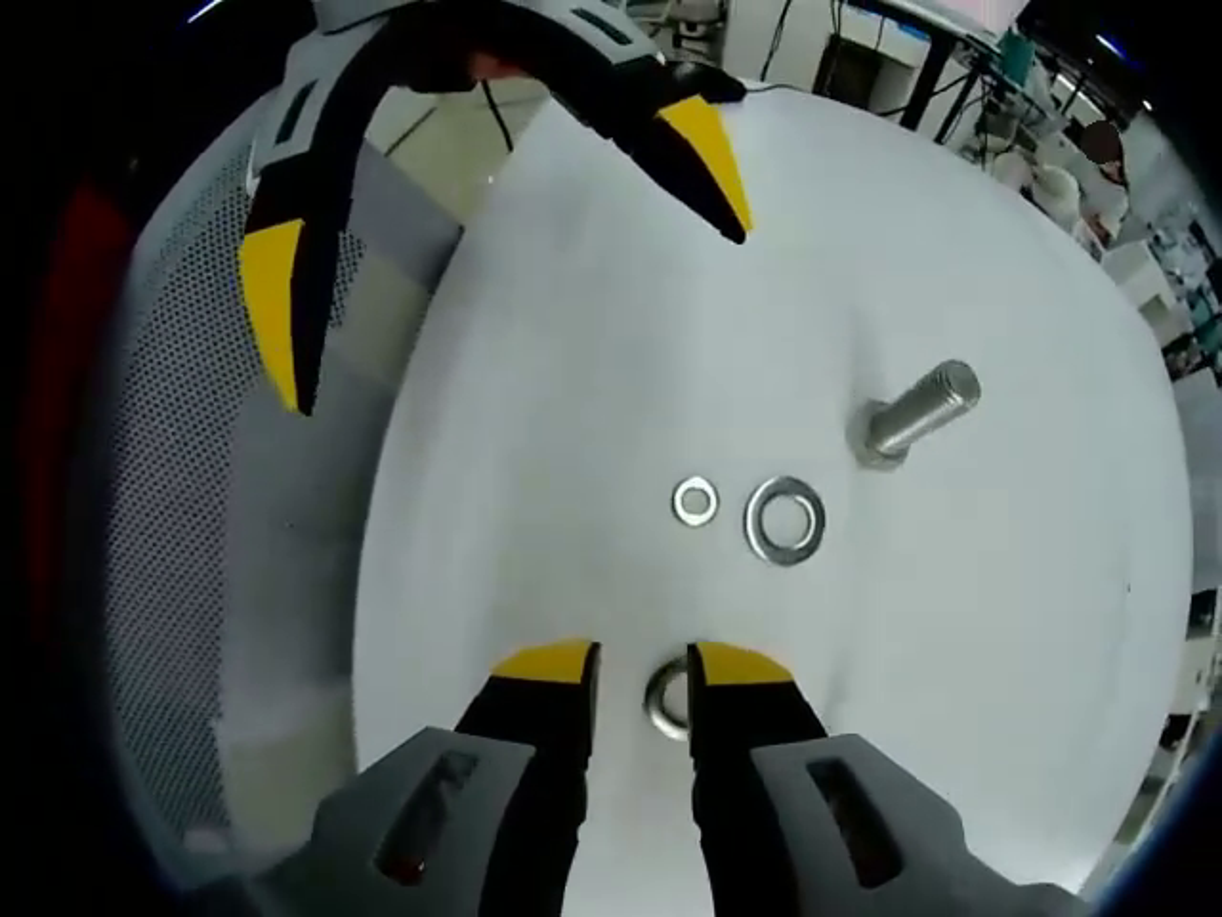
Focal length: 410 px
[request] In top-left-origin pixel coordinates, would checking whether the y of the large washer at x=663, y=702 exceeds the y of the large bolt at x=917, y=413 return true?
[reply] yes
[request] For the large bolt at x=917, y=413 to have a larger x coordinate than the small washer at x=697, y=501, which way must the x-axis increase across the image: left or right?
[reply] right
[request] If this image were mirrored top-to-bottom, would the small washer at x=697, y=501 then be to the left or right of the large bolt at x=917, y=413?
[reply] left
